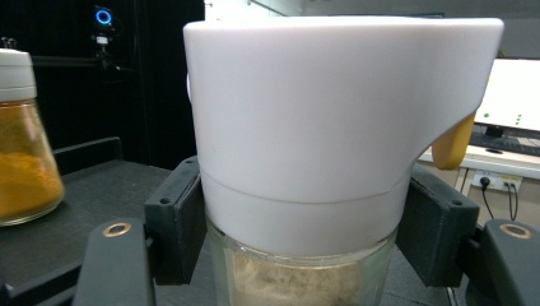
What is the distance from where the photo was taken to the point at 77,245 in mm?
202

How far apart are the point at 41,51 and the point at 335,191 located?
4.513 feet

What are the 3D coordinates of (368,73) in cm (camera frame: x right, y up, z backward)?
(1.6, 1.3, -4.4)

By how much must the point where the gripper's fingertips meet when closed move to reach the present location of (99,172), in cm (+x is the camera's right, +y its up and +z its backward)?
(-21.0, -1.7, -21.4)

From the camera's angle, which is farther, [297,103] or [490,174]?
[490,174]

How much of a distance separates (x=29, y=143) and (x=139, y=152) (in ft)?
4.13

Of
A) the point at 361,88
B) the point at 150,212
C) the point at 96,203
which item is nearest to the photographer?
the point at 361,88

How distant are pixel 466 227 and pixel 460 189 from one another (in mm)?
1494

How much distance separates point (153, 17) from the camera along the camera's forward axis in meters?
1.22

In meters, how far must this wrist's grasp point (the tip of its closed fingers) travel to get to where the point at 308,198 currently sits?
0.06

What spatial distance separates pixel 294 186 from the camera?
0.05 metres

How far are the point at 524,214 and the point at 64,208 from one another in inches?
65.50

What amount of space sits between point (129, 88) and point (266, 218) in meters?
1.43

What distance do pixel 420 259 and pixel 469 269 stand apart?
1.2 centimetres

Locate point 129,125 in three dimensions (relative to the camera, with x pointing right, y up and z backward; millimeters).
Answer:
(-688, 134, -1351)

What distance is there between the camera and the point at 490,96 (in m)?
1.46

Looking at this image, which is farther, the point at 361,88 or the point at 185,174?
the point at 185,174

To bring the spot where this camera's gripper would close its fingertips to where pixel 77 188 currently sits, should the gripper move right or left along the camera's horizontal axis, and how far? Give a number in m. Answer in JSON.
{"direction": "left", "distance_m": 0.210}

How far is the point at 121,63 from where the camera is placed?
1241 mm

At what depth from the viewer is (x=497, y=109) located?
1.46 meters

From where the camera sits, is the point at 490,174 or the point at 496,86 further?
the point at 496,86

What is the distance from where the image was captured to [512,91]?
4.633ft

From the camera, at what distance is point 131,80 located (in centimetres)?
127.2

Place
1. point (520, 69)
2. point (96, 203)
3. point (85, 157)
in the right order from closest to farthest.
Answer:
1. point (96, 203)
2. point (85, 157)
3. point (520, 69)

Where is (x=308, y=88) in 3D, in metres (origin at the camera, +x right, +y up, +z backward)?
(0.006, 0.011, -0.045)

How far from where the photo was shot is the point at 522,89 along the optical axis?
139.2 centimetres

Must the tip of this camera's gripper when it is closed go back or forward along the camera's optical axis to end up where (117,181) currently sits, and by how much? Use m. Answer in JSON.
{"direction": "forward", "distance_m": 0.195}
